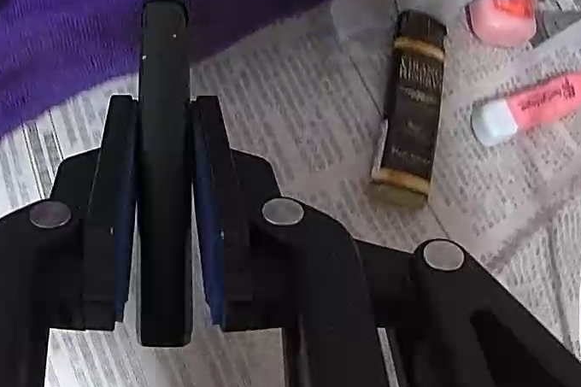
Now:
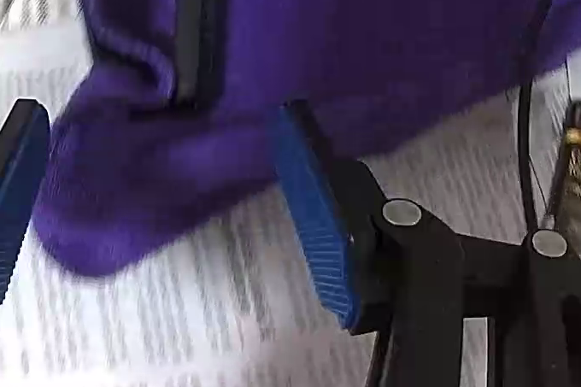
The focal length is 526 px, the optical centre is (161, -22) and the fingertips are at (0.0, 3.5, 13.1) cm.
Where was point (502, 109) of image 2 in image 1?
[318, 21]
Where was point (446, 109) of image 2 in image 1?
[255, 23]
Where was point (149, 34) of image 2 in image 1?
out of view
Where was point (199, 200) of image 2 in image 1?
[2, 107]
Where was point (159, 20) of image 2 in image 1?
out of view
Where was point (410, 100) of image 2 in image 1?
[211, 9]
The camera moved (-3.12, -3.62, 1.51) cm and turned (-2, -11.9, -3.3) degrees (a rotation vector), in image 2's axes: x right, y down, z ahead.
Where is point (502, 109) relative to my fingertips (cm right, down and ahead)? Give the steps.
Same point in image 1: (318, 21)
Lens distortion: too large to triangulate
Depth by eye ≈ 16.8 cm
Right of the camera ≈ 13.2 cm
Down from the camera ≈ 5.1 cm
From the fingertips = (right, down, depth) − fingertips = (13.2, 5.1, 16.8) − (0.0, 3.5, 13.1) = (13.2, 1.6, 3.7) cm
Is that point where the fingertips would close? no
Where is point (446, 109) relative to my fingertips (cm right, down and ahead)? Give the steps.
Same point in image 1: (255, 23)
Lens distortion: too large to triangulate
Depth by eye ≈ 15.2 cm
Right of the camera ≈ 9.5 cm
Down from the camera ≈ 4.4 cm
From the fingertips = (right, down, depth) − fingertips = (9.5, 4.4, 15.2) − (0.0, 3.5, 13.1) = (9.5, 0.9, 2.1) cm
Is that point where the fingertips would close? no
